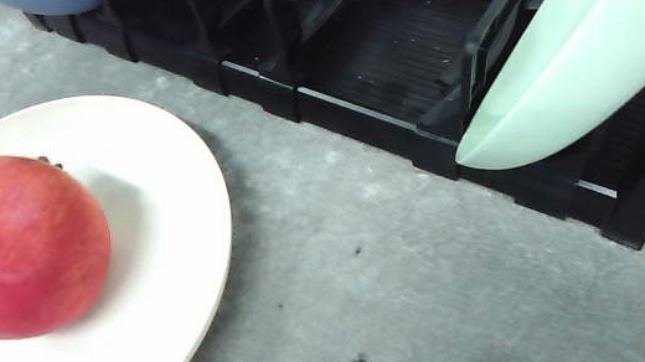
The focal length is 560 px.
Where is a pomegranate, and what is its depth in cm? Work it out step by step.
Position in the image: (25, 239)
Edge pixels: (22, 158), (22, 336)
Apparent size = 336 - 158 = 178 px
Physical size ≈ 7.4 cm
Distance from the camera = focal length · physical size / apparent size = 560 · 7.4 / 178 = 23.3 cm
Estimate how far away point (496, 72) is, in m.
0.254
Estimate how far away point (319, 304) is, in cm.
24.8
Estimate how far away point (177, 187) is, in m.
0.289
